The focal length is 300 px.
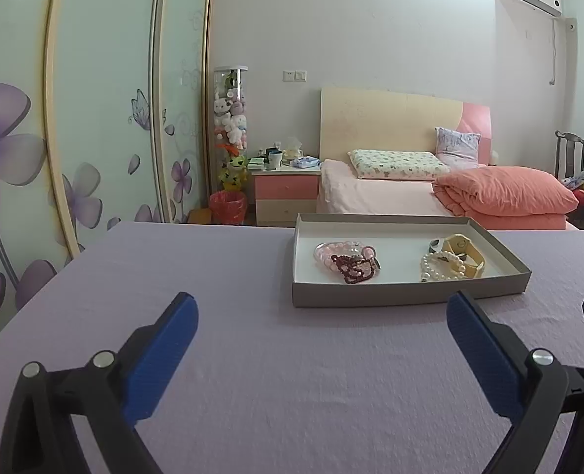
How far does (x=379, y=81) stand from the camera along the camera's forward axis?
6.666 ft

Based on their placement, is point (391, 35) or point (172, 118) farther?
point (391, 35)

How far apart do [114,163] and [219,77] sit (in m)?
1.214

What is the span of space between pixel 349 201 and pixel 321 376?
1.335m

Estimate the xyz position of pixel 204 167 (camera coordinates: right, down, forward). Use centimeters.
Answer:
(-68.8, -52.7, 223.2)

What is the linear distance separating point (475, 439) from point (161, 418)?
0.256m

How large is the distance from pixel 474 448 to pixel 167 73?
183.3 centimetres

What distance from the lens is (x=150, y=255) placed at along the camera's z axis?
1.470 ft

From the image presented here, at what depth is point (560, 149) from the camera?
1806 mm

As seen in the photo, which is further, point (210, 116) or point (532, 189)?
point (210, 116)

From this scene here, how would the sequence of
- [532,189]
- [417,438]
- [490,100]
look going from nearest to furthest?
1. [417,438]
2. [532,189]
3. [490,100]

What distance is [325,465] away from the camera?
173mm

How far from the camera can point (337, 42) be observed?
1.913m

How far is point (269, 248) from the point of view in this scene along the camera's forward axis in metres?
0.476

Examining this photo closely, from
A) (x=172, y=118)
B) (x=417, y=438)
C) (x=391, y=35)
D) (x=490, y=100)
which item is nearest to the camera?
(x=417, y=438)

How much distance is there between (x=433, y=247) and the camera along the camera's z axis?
46.1 centimetres

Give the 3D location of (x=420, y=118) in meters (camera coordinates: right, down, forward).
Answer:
(0.994, -0.920, 2.074)

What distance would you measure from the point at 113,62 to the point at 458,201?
174.3 cm

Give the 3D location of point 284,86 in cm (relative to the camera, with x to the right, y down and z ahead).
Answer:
(-7.7, -111.9, 207.3)

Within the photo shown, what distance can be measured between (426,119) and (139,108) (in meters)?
2.008

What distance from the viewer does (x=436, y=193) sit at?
1595 mm

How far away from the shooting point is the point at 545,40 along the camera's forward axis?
66.45 inches
